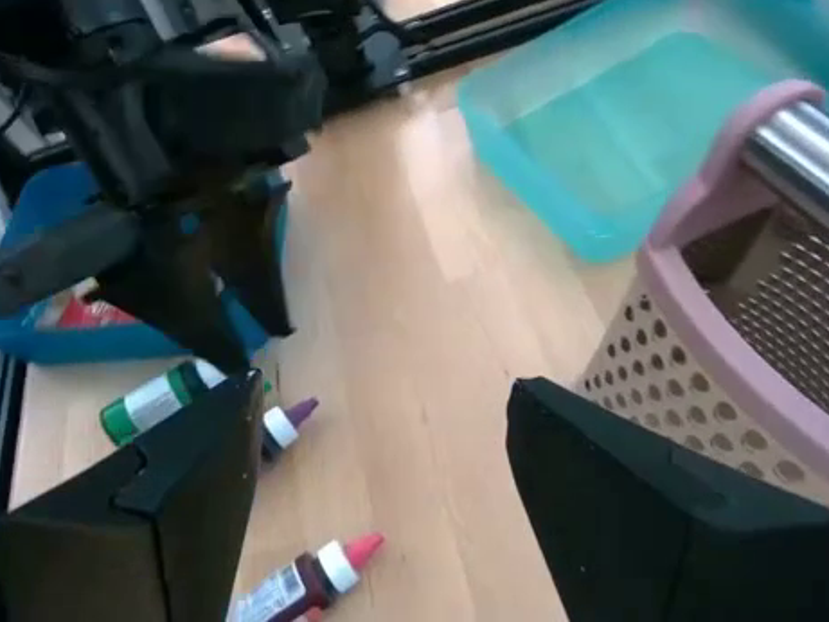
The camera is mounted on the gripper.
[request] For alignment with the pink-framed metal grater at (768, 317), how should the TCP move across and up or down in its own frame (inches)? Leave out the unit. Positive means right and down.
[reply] (+8.4, +2.4)
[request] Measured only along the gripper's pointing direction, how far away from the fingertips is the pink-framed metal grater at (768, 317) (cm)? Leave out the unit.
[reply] 18.1
